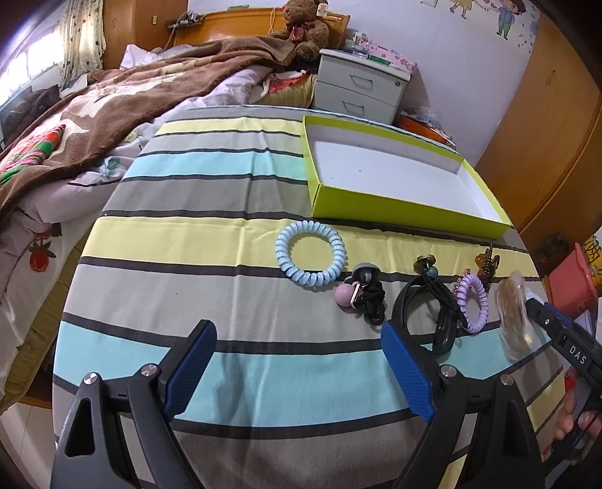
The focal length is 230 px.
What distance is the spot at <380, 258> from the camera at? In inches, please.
7.1 in
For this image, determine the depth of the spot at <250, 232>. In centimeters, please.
17.5 cm
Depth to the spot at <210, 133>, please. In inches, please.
10.1 in
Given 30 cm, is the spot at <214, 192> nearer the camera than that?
Yes
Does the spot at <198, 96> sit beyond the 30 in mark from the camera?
No
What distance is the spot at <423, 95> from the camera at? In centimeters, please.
95.9 cm
